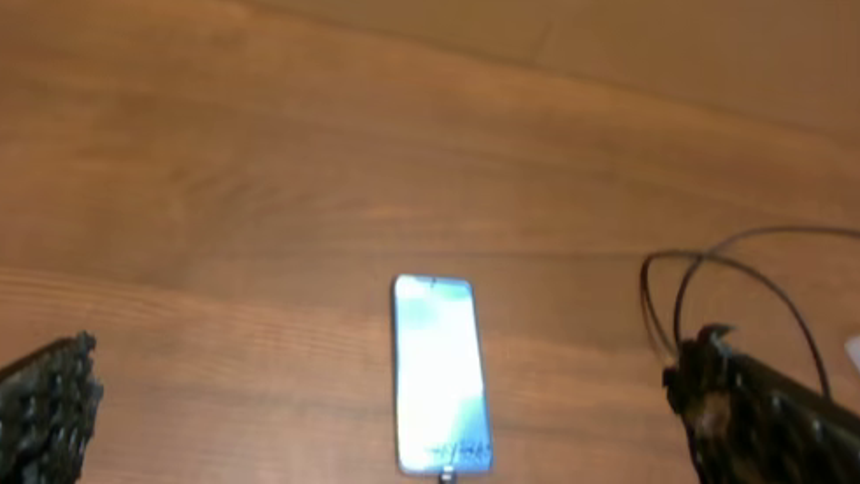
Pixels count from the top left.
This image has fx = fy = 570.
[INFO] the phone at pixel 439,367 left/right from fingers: Right: 6.0 cm
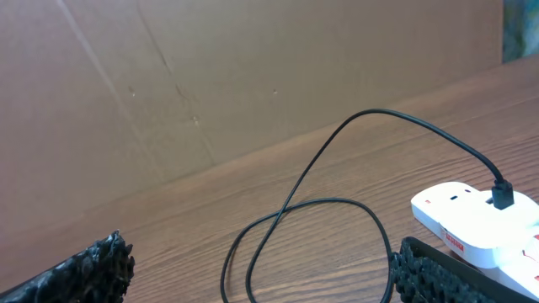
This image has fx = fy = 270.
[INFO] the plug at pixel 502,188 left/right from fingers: Right: 18.6 cm
